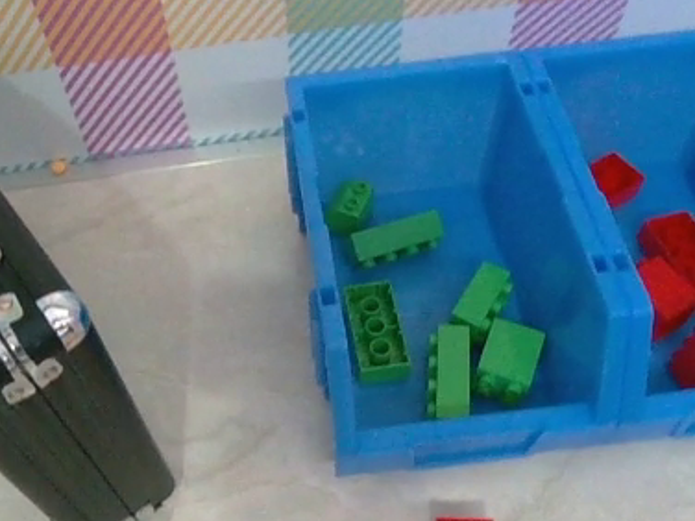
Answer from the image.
Q: distance the spot at pixel [457, 346] and the spot at pixel [379, 422]
A. 4 cm
B. 7 cm
C. 11 cm
A: B.
Q: Any idea how far the spot at pixel [61, 411] is from the spot at pixel [420, 226]?
A. 17 cm
B. 29 cm
A: B.
Q: Give the 3D distance separating the spot at pixel [326, 24] and the spot at pixel [629, 508].
A. 39 cm
B. 27 cm
A: A.
Q: How do the spot at pixel [230, 200] and the spot at pixel [457, 346] compare, which is closer to the camera?
A. the spot at pixel [230, 200]
B. the spot at pixel [457, 346]
A: B.
